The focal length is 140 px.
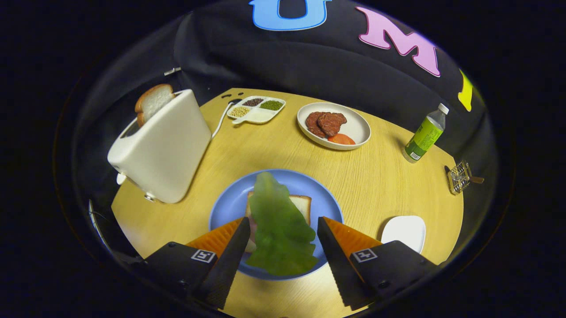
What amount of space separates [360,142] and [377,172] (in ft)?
0.34

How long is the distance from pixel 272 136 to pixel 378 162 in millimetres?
271

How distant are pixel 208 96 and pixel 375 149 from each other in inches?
35.92

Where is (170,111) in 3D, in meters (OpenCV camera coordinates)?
(-0.186, -0.098, 0.160)

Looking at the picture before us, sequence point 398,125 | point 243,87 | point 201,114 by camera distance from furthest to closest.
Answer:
point 243,87, point 398,125, point 201,114

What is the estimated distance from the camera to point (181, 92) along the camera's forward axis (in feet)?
0.66

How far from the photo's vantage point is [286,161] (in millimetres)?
299

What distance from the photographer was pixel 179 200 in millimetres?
217

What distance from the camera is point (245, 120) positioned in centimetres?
39.7

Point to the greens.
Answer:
[278,225]

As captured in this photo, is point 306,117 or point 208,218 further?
point 306,117

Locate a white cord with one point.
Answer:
[221, 121]

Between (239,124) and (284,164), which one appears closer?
(284,164)

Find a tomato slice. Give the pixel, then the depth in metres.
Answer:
(341, 139), 0.340 metres

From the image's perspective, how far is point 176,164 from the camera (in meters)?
0.20

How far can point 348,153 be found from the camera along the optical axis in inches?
12.53

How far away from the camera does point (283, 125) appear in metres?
0.38

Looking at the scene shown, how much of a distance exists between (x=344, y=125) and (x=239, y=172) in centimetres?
32.5

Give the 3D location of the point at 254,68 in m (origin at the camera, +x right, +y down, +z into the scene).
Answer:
(-0.142, -0.488, 0.489)

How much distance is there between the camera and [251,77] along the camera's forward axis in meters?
0.54

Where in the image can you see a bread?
[302, 204]
